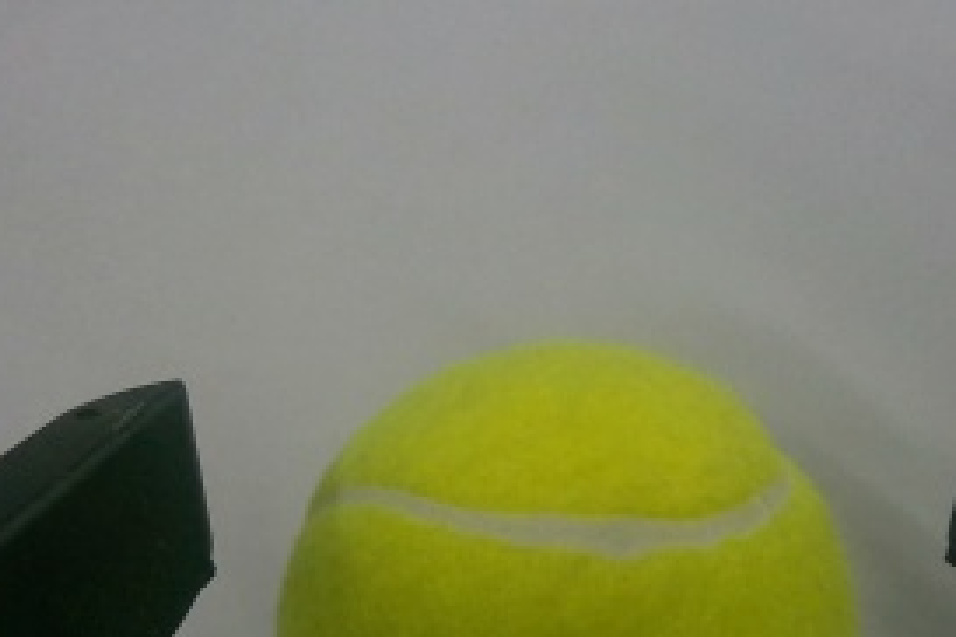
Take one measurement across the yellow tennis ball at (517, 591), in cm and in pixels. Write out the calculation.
Physical size ≈ 5.5 cm
Opposite edges: (285, 591), (849, 591)
Size in pixels = 849 − 285 = 564 px
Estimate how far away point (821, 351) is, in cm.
12.8
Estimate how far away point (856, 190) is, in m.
0.137
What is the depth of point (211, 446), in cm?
15.1
